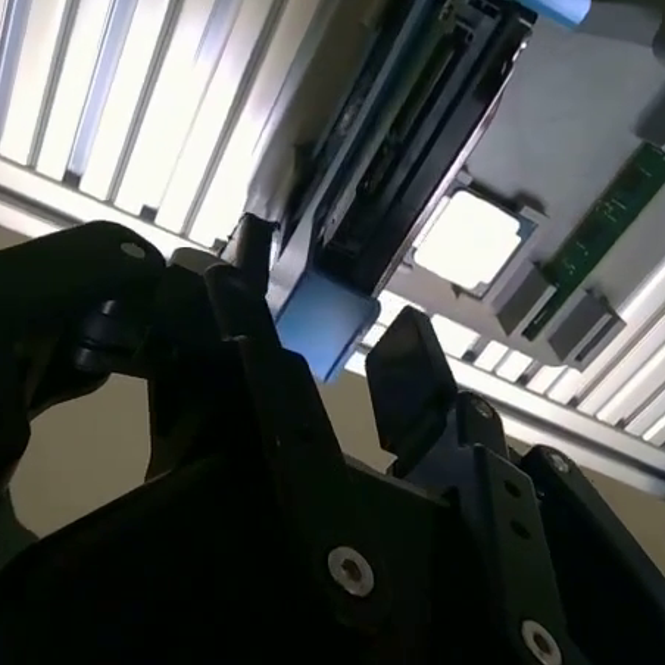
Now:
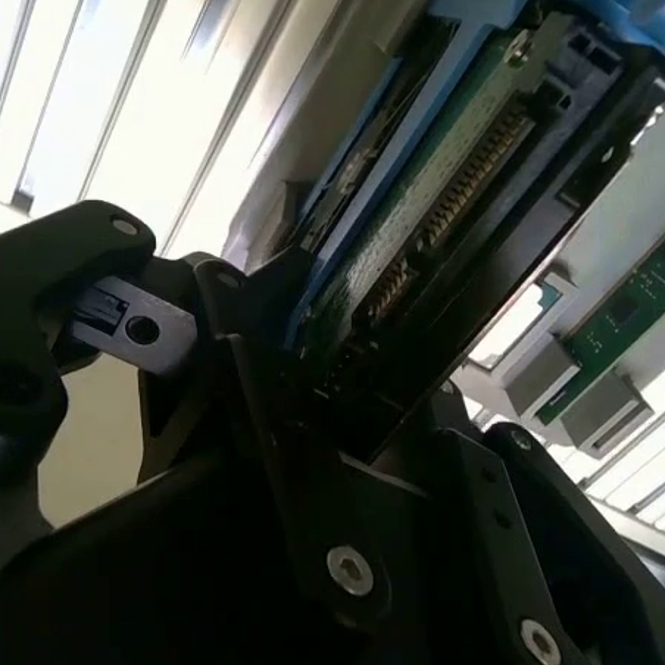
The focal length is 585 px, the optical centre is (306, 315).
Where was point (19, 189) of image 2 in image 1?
[69, 168]
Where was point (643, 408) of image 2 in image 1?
[616, 321]
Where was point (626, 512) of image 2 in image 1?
[614, 426]
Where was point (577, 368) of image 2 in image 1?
[554, 288]
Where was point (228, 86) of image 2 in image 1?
[240, 66]
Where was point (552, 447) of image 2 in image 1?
[544, 370]
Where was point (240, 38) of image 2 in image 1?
[248, 26]
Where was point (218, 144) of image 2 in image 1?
[234, 117]
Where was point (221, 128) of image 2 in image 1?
[236, 103]
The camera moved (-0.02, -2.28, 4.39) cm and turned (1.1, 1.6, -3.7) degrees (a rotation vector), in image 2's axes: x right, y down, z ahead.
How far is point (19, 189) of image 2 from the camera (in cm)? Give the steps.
Match in image 1: (69, 168)
Lens distortion: small
With the camera's turn undone = (69, 168) rotated by (-1.1, -1.6, 3.7) degrees = (61, 163)
Shift in x = 61 − 19 = 42 px
Pixels from centre = 61 − 306 = -245 px
Depth = (focal length × move right − pixels from centre × move ahead) / shift = (585 × (-0.02) − (-245) × 4.39) / 42 = (-11.7 − (-1075.55)) / 42 = 1063.85 / 42 = 25.3 cm
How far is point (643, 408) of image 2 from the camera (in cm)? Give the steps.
Match in image 1: (616, 321)
Lens distortion: small
With the camera's turn undone = (616, 321) rotated by (-1.1, -1.6, 3.7) degrees = (594, 351)
Shift in y = 351 − 408 = -57 px
Pixels from centre = 351 − 315 = 36 px
Depth = (focal length × move down − pixels from centre × move ahead) / shift = (585 × (-2.28) − 36 × 4.39) / (-57) = (-1333.8 − 158.04) / (-57) = -1491.84 / (-57) = 26.2 cm
